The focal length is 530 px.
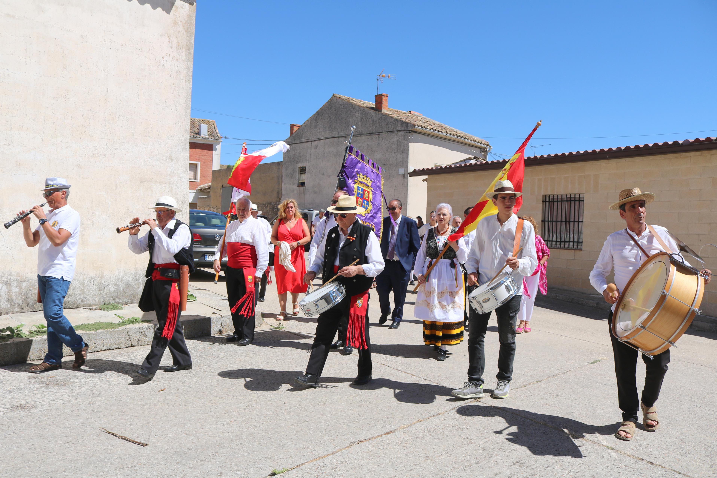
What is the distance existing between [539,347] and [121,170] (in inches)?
247

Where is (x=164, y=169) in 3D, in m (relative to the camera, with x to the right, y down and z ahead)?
(-2.97, -1.07, 8.11)

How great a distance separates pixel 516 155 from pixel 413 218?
20.0 meters

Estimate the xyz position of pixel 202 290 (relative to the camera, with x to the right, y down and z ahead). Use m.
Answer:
(-2.91, 0.97, 9.85)

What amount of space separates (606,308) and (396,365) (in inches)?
297

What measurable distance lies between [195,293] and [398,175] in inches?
649

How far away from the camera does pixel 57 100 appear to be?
22.7 feet

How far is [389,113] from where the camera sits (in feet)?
86.4

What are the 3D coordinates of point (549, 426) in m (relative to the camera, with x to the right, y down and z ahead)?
(1.44, 1.41, 4.01)

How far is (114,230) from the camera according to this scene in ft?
24.9

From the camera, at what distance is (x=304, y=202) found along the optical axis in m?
29.6

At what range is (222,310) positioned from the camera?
7613 mm

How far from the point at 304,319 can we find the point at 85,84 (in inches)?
178

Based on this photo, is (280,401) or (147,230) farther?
(147,230)

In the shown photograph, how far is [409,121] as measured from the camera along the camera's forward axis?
24.6 m

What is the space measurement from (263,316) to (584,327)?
17.4 feet

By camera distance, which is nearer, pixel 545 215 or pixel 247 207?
pixel 247 207

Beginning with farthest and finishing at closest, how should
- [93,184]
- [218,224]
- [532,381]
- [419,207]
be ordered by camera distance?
[419,207], [218,224], [93,184], [532,381]

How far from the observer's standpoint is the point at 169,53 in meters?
8.08

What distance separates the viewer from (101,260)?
756 cm

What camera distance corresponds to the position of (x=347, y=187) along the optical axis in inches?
263

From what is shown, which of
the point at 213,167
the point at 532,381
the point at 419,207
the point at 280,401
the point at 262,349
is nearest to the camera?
the point at 280,401

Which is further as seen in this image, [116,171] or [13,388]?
[116,171]
